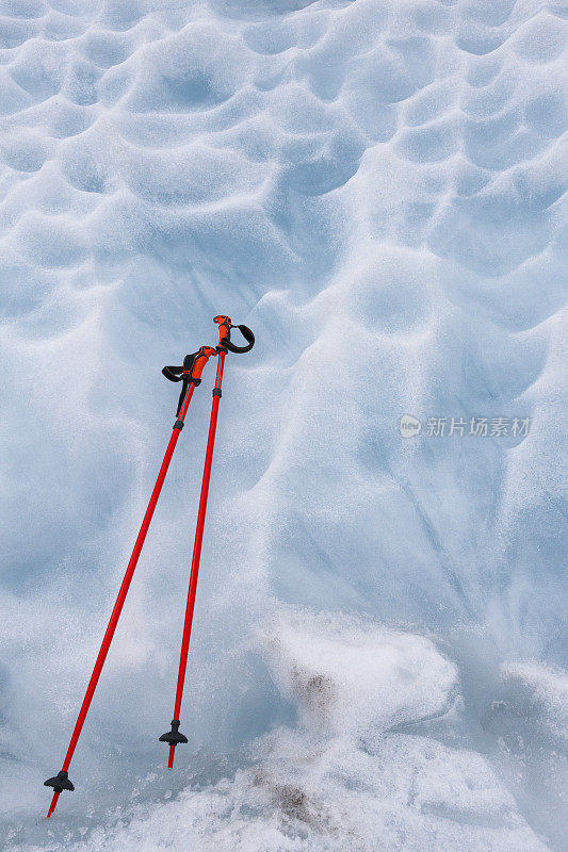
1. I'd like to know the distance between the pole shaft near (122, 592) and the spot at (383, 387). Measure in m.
0.96 m.
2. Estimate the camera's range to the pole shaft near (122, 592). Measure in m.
1.52 m.
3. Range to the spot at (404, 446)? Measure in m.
1.93 m.
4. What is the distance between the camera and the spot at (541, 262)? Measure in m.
2.20 m.
